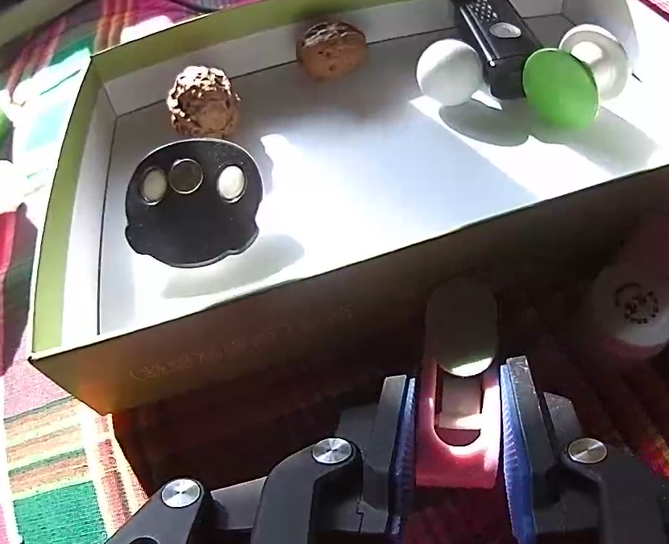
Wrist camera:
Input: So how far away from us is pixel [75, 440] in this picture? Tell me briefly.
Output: Along the camera's viewing axis, pixel [75, 440] is 0.130 m out.
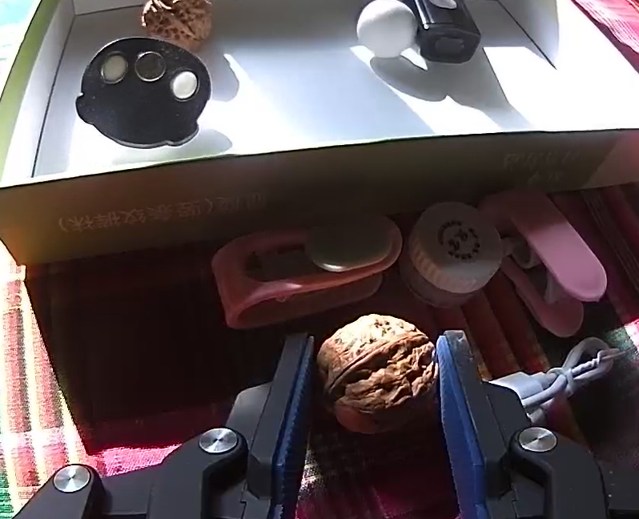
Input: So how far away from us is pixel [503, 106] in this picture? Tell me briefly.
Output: Along the camera's viewing axis, pixel [503, 106] is 0.194 m out.
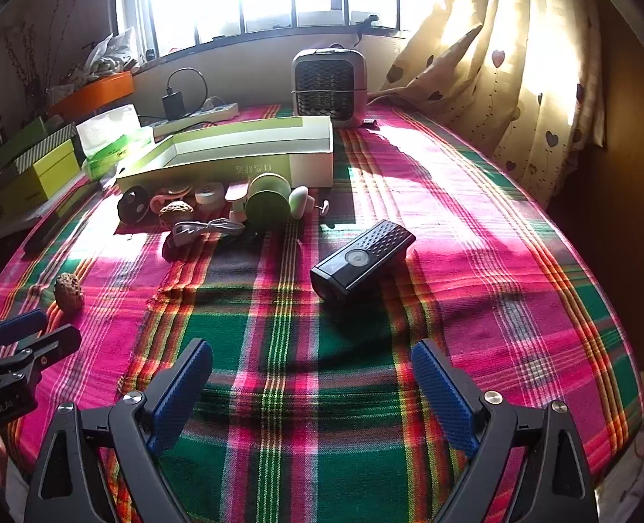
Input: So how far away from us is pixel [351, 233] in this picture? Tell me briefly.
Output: Along the camera's viewing axis, pixel [351, 233] is 0.194 m out.
